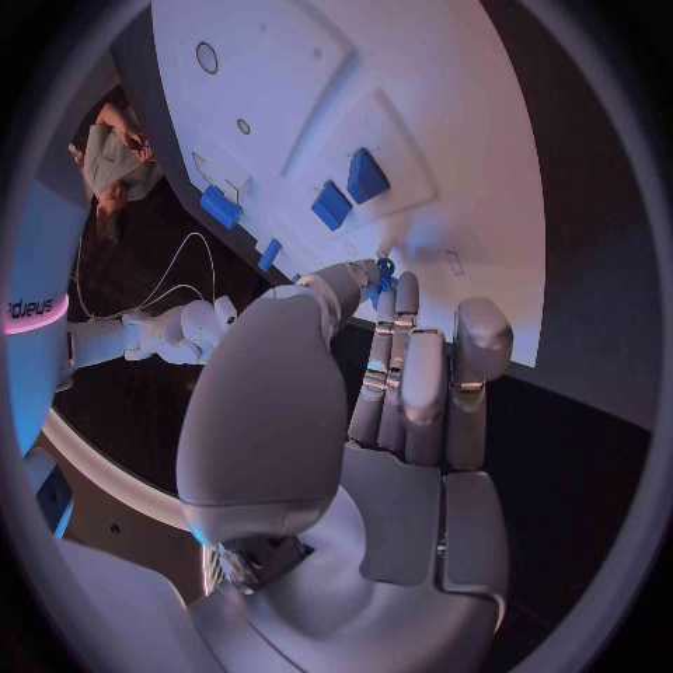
(1) For point (x=365, y=241) and point (x=331, y=189), how much farther from the camera is the first (inches)? Return JSON.
Solution: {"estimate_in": 2.4}
(2) depth from camera for point (x=255, y=150)
I need it in inches. Return JSON.
Solution: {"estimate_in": 4.9}
(3) What distance is point (x=478, y=275) from the camera at (inches)? Return JSON.
Solution: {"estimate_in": 4.8}
(4) Is point (x=330, y=250) at less than 5 in from the camera? Return JSON.
Solution: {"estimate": false}
(5) Compute the depth of point (x=361, y=199) in camera coordinates. I need it in inches. Return JSON.
Solution: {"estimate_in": 3.7}
